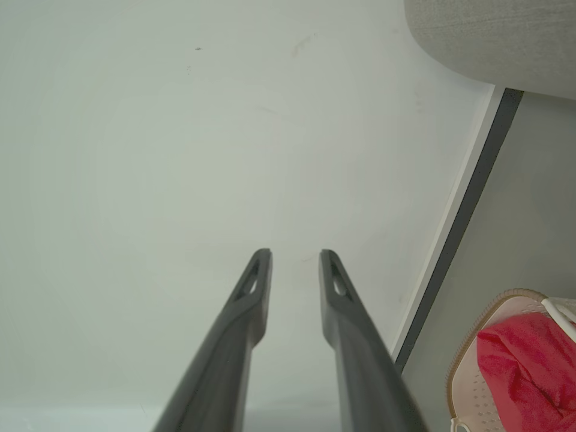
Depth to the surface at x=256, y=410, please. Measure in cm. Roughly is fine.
92
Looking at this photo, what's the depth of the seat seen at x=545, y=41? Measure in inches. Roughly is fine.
8
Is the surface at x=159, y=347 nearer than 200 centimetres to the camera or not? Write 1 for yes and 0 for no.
1
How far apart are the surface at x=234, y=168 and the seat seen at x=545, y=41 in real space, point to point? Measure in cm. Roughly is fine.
48
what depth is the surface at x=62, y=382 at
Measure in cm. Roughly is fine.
83
